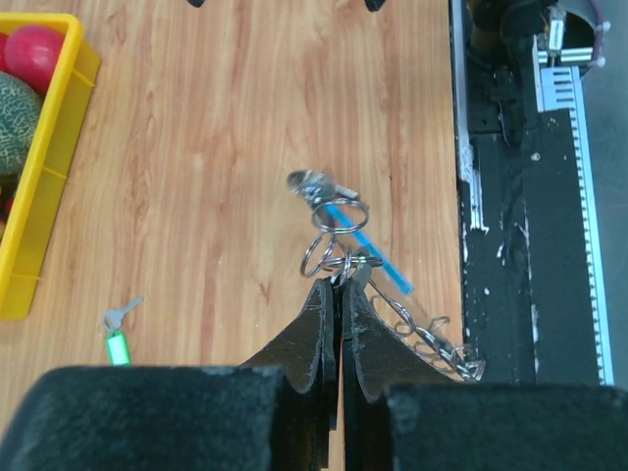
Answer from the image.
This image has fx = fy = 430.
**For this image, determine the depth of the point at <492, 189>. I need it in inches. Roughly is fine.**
17 in

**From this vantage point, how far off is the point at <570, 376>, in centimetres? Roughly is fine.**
37 cm

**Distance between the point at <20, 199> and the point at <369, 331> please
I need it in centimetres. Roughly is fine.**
50 cm

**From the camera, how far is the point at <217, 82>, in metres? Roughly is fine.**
0.53 m

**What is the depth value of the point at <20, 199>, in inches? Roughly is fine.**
19 in

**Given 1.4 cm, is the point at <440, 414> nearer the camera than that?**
no

